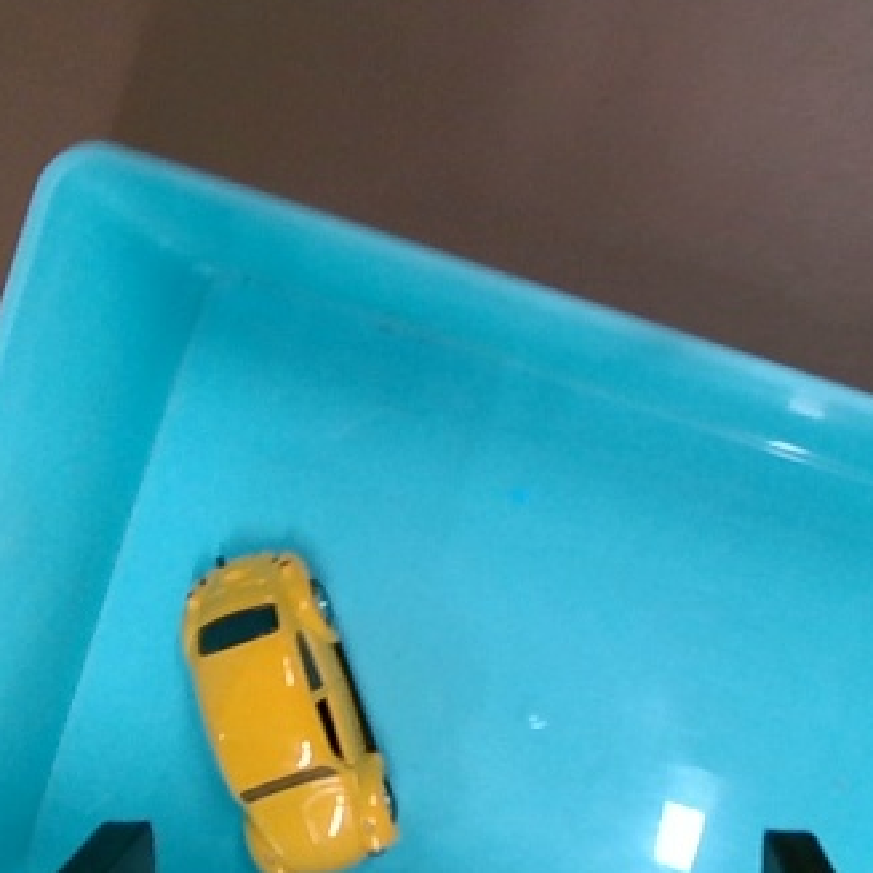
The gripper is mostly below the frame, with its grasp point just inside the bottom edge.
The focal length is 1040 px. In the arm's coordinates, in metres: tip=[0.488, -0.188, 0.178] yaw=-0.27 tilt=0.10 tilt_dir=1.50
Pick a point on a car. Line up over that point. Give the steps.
Car: at (292, 754)
Spot straight below the gripper: (509, 647)
Gap right in the picture: about -0.065 m
Gap up in the picture: about -0.026 m
Picture right, in the arm's axes = (cos(yaw), sin(yaw)) = (cos(-0.27), sin(-0.27)) = (0.964, -0.267)
Picture up, in the arm's axes = (-sin(yaw), cos(yaw)) = (0.267, 0.964)
Move = gap right * picture right + gap up * picture up = -0.065 * (0.964, -0.267) + (-0.026) * (0.267, 0.964) = (-0.070, -0.008) m
Goal = tip + move = (0.488, -0.188) + (-0.070, -0.008) = (0.418, -0.196) m
Distance to move = sqrt((-0.070)^2 + (-0.008)^2) = 0.070 m
Lined up before the move (within 0.02 m)? 0.070 >= 0.02, so no
